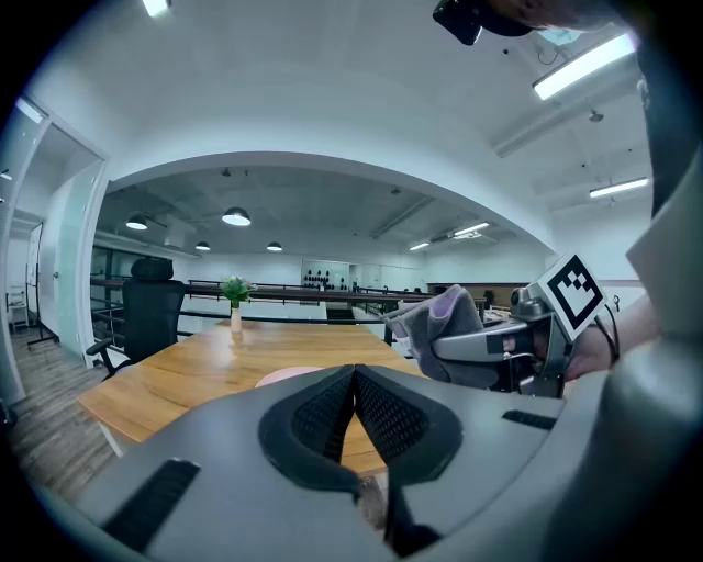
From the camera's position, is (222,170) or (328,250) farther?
(328,250)

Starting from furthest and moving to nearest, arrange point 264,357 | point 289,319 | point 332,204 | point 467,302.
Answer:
point 332,204 > point 289,319 > point 264,357 > point 467,302

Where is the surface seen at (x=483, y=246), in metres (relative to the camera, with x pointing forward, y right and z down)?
(4.479, 4.337, -1.169)

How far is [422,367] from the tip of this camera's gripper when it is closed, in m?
0.125

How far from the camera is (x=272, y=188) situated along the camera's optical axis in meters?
3.395

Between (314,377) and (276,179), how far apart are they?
13.602ft

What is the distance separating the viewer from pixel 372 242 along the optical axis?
5613mm

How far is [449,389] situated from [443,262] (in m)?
6.415

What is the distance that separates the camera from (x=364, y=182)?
334.5cm

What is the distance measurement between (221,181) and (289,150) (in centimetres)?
303.0

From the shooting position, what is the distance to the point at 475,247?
15.434 ft

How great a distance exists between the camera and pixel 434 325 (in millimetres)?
179

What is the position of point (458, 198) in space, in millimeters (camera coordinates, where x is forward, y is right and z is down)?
(1716, 1343, -1048)

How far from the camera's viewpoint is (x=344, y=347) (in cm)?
78.4

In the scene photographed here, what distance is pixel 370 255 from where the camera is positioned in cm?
563.0

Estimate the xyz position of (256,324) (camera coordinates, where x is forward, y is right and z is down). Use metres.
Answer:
(1.008, -0.628, 0.283)

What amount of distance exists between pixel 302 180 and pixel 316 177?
343mm

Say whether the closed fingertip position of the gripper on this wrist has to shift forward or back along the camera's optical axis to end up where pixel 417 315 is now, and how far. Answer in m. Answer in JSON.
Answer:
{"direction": "forward", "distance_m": 0.081}

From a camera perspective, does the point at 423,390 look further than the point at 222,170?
No

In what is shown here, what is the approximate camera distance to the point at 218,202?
349.1 cm

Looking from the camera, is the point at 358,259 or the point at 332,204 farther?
the point at 358,259

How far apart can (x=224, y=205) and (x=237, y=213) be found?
78.55 inches

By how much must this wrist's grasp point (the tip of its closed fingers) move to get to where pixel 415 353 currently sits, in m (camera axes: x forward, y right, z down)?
(0.077, 0.073, 0.035)

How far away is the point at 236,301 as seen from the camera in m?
0.782

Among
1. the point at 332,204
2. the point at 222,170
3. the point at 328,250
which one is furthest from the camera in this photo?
the point at 328,250

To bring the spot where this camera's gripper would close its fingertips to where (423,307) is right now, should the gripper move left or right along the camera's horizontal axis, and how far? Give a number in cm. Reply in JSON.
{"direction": "right", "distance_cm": 8.2}

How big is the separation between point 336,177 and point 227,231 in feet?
13.545
